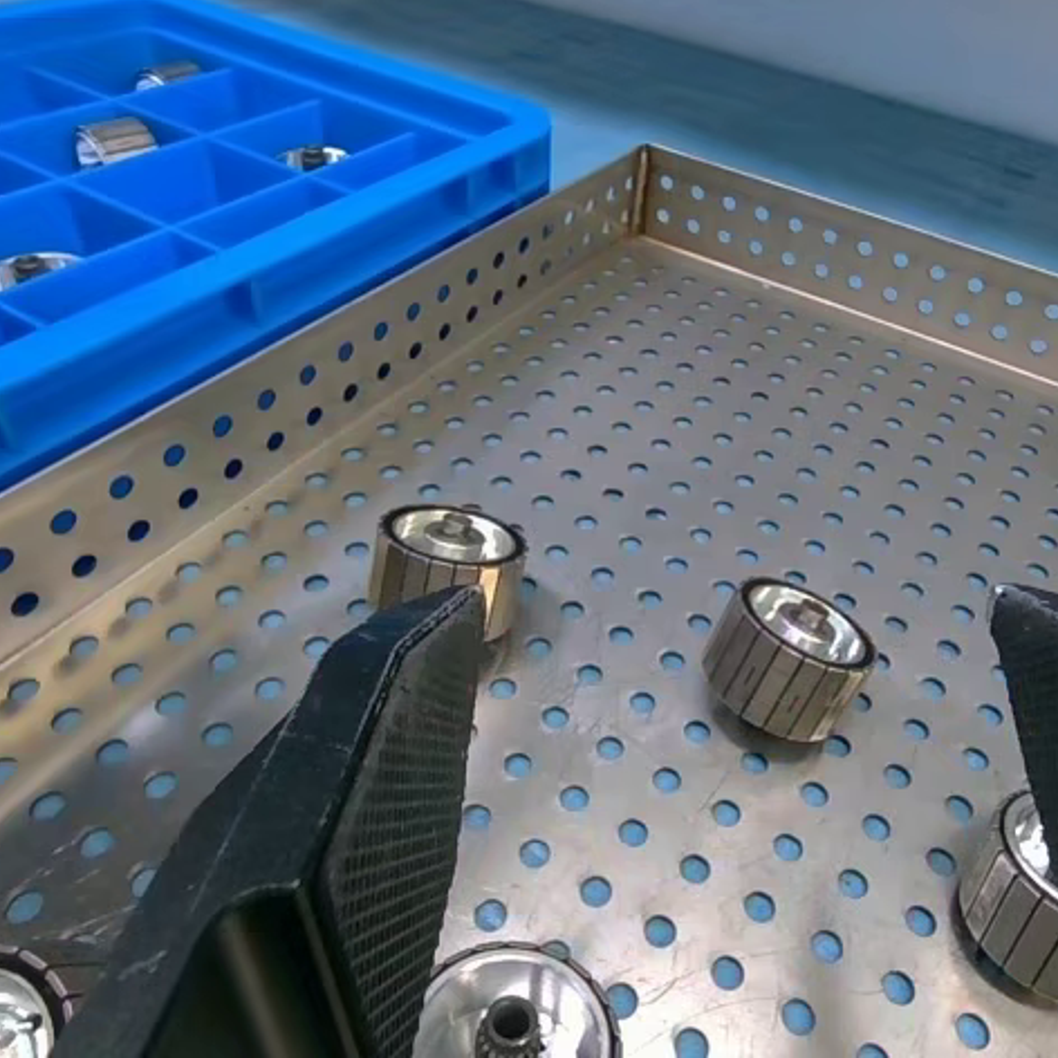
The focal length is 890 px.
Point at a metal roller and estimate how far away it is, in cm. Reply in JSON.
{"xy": [787, 660], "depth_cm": 19.1}
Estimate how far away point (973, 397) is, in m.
0.320
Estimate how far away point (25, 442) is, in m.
0.196
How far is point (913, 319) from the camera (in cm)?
34.8
